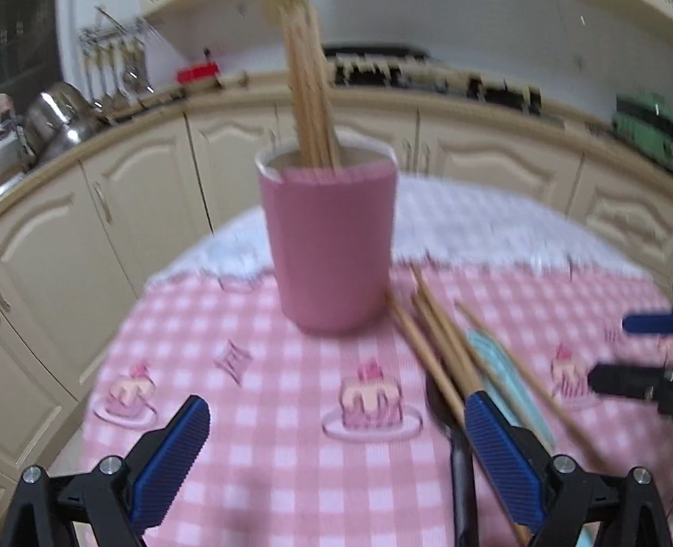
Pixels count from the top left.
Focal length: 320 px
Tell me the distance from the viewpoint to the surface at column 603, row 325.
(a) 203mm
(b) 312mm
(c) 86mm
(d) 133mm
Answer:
(a)
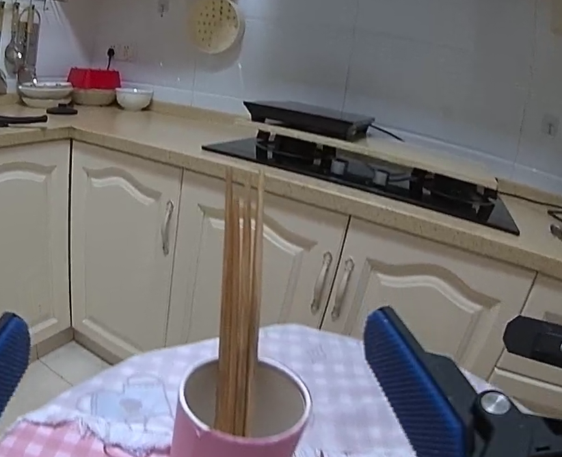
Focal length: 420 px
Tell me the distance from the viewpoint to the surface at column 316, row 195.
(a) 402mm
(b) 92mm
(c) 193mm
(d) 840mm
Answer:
(d)
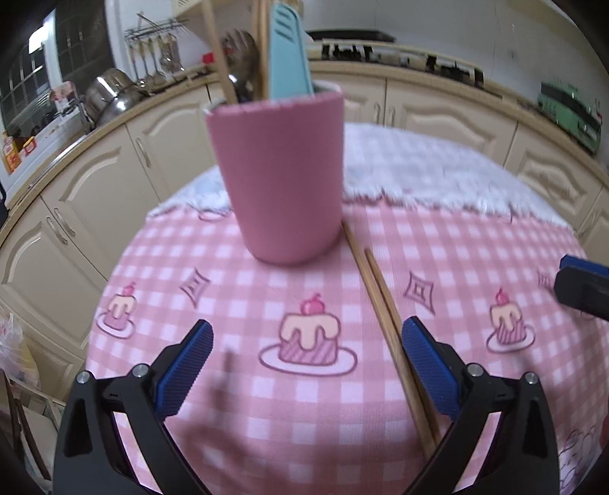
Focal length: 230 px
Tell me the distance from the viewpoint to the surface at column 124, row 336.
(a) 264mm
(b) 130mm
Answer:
(b)
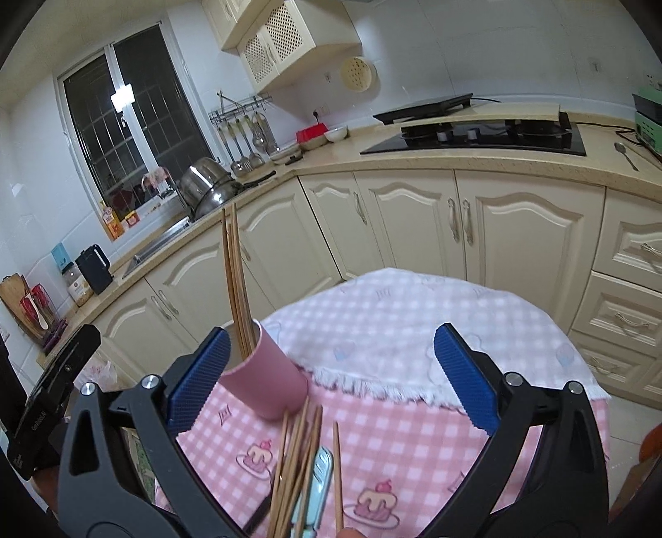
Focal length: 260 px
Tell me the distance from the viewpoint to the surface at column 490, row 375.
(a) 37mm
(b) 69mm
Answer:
(b)
